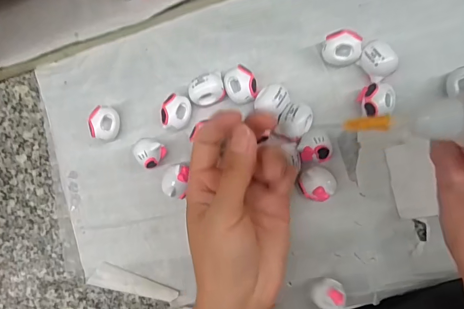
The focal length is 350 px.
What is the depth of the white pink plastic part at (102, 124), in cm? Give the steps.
Opposite edges: (104, 106), (104, 141)
Real size ≈ 2.7 cm
Size in the image = 141 - 106 = 35 px
Distance = focal length · real size / size in the image = 350 · 2.7 / 35 = 27.0 cm
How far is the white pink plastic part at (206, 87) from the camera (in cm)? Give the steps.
Opposite edges: (187, 92), (225, 92)
Real size ≈ 2.7 cm
Size in the image = 225 - 187 = 38 px
Distance = focal length · real size / size in the image = 350 · 2.7 / 38 = 24.9 cm
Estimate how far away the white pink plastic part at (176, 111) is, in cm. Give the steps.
Opposite edges: (175, 93), (175, 130)
Real size ≈ 2.7 cm
Size in the image = 130 - 93 = 37 px
Distance = focal length · real size / size in the image = 350 · 2.7 / 37 = 25.5 cm
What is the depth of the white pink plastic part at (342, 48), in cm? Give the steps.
Opposite edges: (321, 48), (362, 48)
Real size ≈ 2.8 cm
Size in the image = 362 - 321 = 41 px
Distance = focal length · real size / size in the image = 350 · 2.8 / 41 = 23.9 cm
